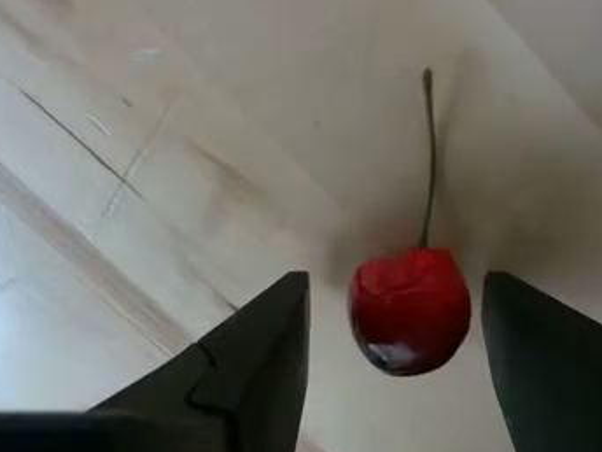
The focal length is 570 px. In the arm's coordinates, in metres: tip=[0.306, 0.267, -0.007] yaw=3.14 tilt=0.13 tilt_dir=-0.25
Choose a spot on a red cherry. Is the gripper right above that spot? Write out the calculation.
Red cherry: at (408, 293)
Going straight down, the gripper lands at: (408, 302)
Offset right in the picture ≈ 0.001 m
Offset up in the picture ≈ 0.007 m
Picture right, in the arm's axes = (cos(yaw), sin(yaw)) = (cos(3.14), sin(3.14)) = (-1.000, 0.002)
Picture up, in the arm's axes = (-sin(yaw), cos(yaw)) = (-0.002, -1.000)
Move = offset right × picture right + offset up × picture up = 0.001 × (-1.000, 0.002) + 0.007 × (-0.002, -1.000) = (-0.001, -0.007) m
Target = tip + move = (0.306, 0.267) + (-0.001, -0.007) = (0.305, 0.260) m
Distance to move = √((-0.001)² + (-0.007)²) = 0.007 m
Lined up (within 0.02 m)? 0.007 < 0.02, so yes
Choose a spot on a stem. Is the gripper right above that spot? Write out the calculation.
Stem: at (427, 74)
Going straight down, the gripper lands at: (408, 302)
Offset right in the picture ≈ 0.003 m
Offset up in the picture ≈ 0.042 m
Picture right, in the arm's axes = (cos(yaw), sin(yaw)) = (cos(3.14), sin(3.14)) = (-1.000, 0.002)
Picture up, in the arm's axes = (-sin(yaw), cos(yaw)) = (-0.002, -1.000)
Move = offset right × picture right + offset up × picture up = 0.003 × (-1.000, 0.002) + 0.042 × (-0.002, -1.000) = (-0.003, -0.042) m
Target = tip + move = (0.306, 0.267) + (-0.003, -0.042) = (0.303, 0.225) m
Distance to move = √((-0.003)² + (-0.042)²) = 0.042 m
Lined up (within 0.02 m)? 0.042 ≥ 0.02, so no
